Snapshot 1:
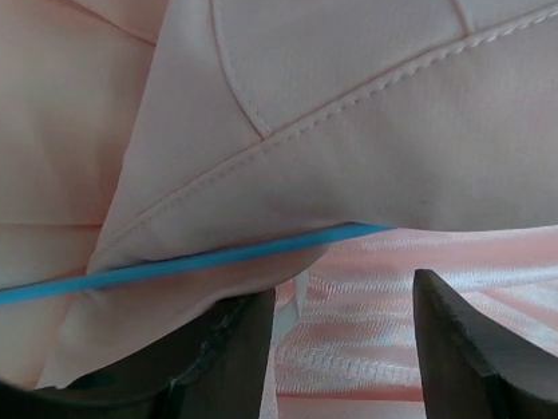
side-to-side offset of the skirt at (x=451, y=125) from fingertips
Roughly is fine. right: 2 cm
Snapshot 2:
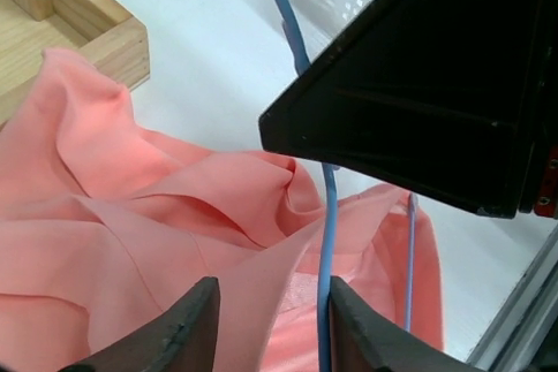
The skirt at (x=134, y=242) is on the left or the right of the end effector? left
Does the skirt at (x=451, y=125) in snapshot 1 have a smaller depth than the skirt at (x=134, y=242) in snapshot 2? yes
